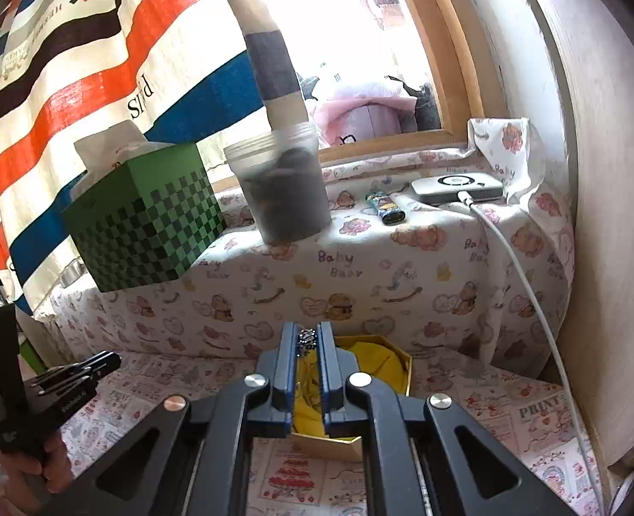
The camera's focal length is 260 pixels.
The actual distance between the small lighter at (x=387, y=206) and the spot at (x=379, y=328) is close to 0.124 metres.
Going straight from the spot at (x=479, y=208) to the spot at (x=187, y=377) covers 0.393 metres.
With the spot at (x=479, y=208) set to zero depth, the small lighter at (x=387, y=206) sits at 0.039 metres.
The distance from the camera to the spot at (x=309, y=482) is 0.155 metres.
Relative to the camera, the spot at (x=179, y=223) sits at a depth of 0.252 metres.
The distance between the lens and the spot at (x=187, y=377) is 0.297 metres.
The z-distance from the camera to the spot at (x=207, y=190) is 0.312 metres.
